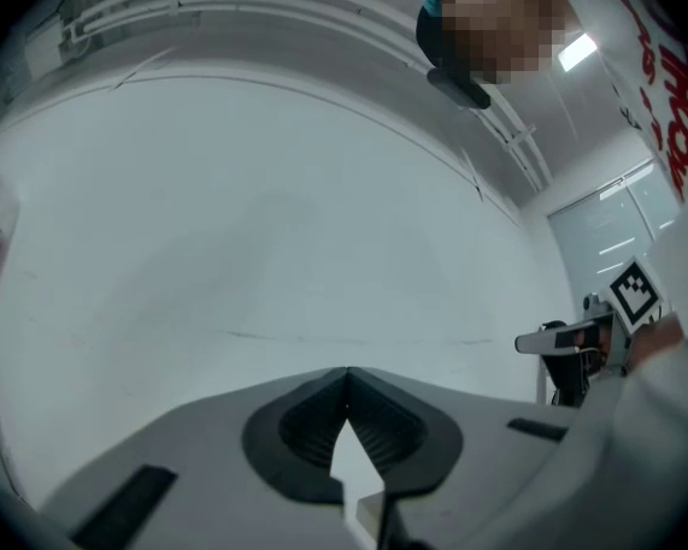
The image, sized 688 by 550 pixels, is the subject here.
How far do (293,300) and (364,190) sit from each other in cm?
41.2

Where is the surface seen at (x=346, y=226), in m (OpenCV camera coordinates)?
(0.006, -0.130, 0.481)

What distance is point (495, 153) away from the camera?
162.2cm

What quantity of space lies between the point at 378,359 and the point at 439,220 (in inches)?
23.61

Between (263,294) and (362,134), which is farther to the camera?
(362,134)

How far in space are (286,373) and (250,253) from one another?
25.8cm

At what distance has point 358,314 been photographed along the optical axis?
0.419m

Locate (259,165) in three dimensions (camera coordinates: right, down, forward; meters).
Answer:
(-0.229, -0.301, 0.430)

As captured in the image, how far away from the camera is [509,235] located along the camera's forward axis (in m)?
1.142

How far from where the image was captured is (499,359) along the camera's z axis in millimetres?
630

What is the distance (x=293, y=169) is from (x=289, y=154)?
6.5 cm

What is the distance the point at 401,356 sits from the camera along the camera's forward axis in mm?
433

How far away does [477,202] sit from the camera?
0.988 meters

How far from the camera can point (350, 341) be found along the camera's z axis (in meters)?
0.392

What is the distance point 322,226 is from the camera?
0.450 meters

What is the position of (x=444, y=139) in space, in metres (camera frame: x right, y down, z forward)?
(0.863, -1.191, 1.259)

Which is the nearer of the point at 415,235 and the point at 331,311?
the point at 331,311

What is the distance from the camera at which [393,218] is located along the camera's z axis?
0.569 m

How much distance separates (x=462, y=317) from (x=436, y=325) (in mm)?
154

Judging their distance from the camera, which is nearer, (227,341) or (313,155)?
(227,341)

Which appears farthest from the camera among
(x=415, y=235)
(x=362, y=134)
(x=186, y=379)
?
(x=362, y=134)

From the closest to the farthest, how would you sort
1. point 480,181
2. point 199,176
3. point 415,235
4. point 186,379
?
point 186,379 → point 199,176 → point 415,235 → point 480,181

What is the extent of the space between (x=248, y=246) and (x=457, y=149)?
187.3cm
